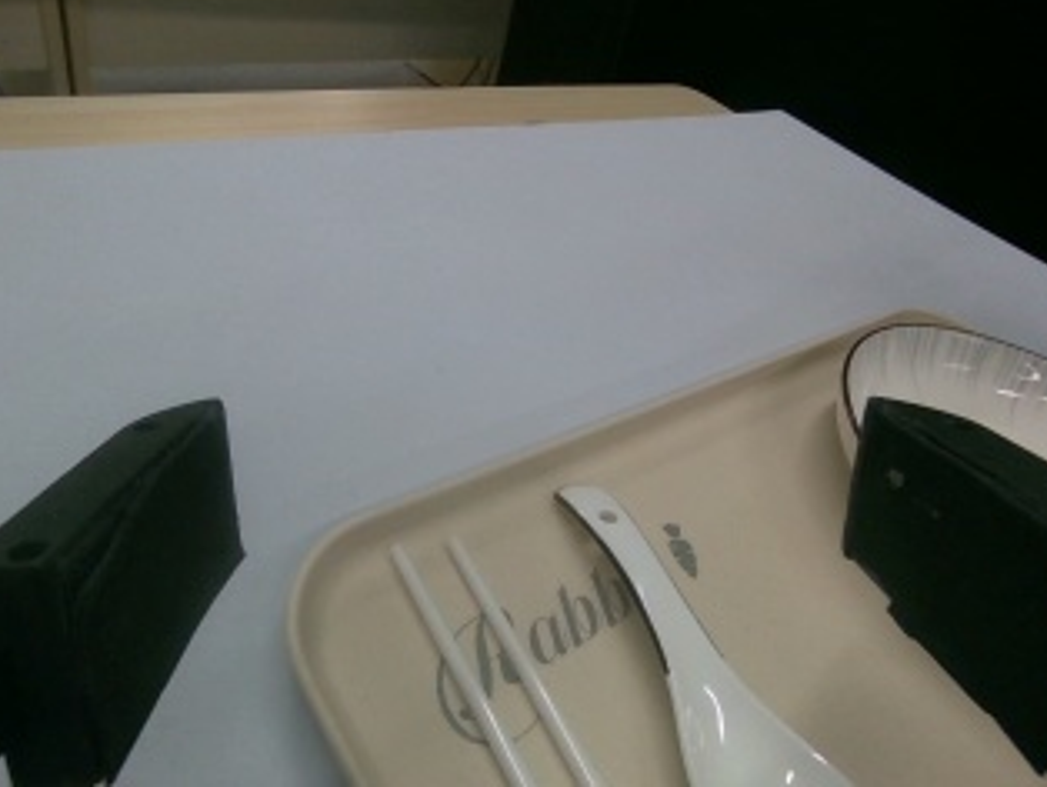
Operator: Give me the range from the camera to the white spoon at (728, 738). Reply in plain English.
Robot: Estimated at 17.7 centimetres.
